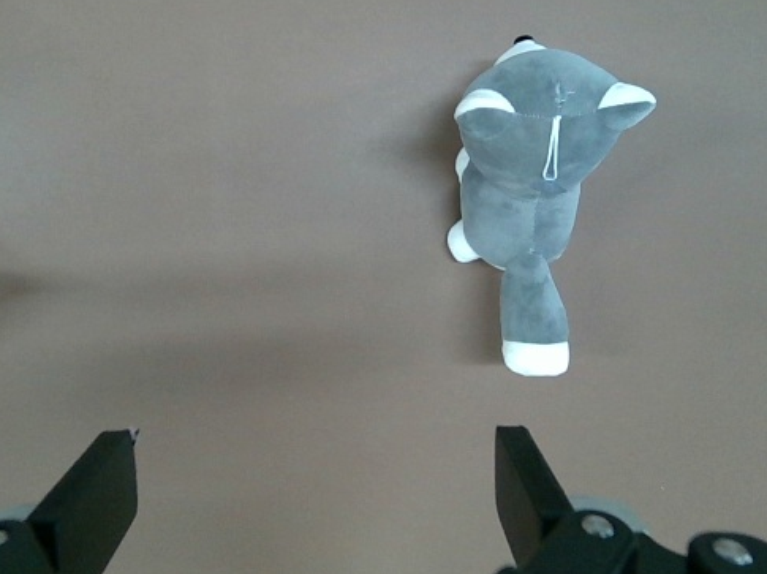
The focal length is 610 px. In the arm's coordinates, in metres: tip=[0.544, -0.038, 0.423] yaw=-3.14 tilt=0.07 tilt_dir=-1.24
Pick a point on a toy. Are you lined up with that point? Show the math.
Toy: pixel (540, 117)
Spot straight below the gripper: (352, 257)
Offset right in the image ≈ 0.136 m
Offset up in the image ≈ 0.115 m
Image right, in the arm's axes = (cos(yaw), sin(yaw)) = (cos(-3.14), sin(-3.14)) = (-1.000, -0.002)
Image up, in the arm's axes = (-sin(yaw), cos(yaw)) = (0.002, -1.000)
Move = offset right · image right + offset up · image up = 0.136 · (-1.000, -0.002) + 0.115 · (0.002, -1.000) = (-0.136, -0.115) m
Goal = tip + move = (0.544, -0.038) + (-0.136, -0.115) = (0.408, -0.153) m
Distance to move = √((-0.136)² + (-0.115)²) = 0.178 m
Lined up (within 0.02 m)? 0.178 ≥ 0.02, so no
